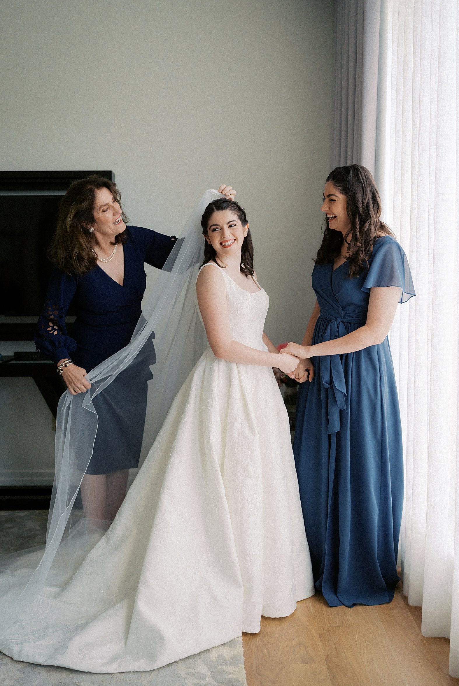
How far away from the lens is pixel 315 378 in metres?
2.10

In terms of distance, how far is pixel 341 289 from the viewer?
1.97 metres

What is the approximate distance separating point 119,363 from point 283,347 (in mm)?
758

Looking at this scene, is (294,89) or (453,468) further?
(294,89)

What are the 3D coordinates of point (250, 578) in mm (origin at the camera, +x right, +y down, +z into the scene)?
(76, 855, 1780)

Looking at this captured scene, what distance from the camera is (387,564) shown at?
2.03 meters

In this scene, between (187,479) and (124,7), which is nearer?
(187,479)

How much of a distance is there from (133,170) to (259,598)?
99.3 inches

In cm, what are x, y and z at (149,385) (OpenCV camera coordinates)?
(-33, 17, 200)

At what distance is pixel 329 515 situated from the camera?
78.9 inches

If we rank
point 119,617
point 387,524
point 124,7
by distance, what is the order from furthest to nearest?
point 124,7
point 387,524
point 119,617

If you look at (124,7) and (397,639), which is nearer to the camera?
(397,639)

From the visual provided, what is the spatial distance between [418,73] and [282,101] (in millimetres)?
1276

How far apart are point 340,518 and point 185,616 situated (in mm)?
702

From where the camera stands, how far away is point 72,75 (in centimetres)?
308

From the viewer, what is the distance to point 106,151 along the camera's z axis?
3112 millimetres

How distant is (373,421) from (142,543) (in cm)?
102

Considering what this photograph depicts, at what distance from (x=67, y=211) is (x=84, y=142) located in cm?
134

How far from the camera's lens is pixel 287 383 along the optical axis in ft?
9.43

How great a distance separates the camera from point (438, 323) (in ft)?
5.77

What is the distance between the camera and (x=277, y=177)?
122 inches

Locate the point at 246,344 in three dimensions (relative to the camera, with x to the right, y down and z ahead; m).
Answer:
(0.07, 0.01, 1.94)

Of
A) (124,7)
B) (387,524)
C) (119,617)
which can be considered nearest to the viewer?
(119,617)
